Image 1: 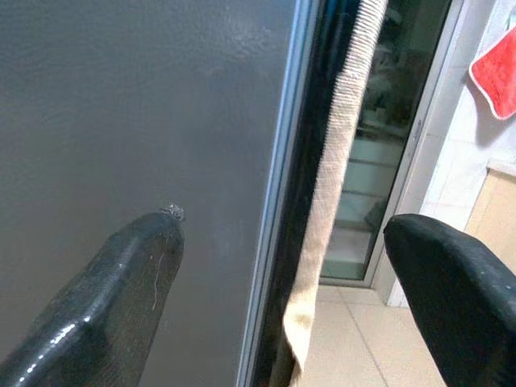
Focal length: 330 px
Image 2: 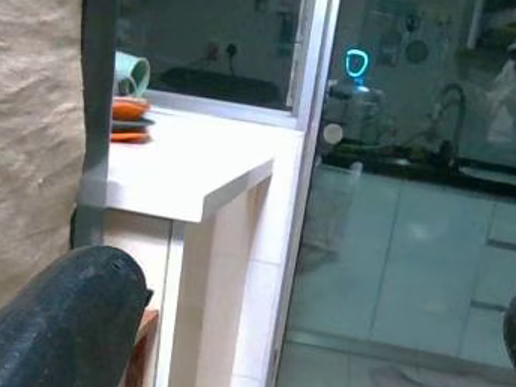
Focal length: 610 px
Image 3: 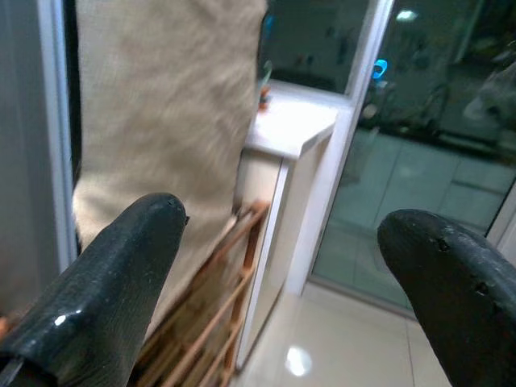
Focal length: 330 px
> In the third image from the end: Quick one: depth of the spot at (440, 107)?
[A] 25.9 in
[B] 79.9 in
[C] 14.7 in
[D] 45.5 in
[D]
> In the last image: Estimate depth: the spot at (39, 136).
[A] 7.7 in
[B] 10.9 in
[B]
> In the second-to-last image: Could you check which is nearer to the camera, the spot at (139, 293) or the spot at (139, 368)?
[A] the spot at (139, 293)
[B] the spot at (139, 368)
[A]
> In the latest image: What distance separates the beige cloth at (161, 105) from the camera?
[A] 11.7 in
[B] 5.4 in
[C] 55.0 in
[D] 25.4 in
[A]
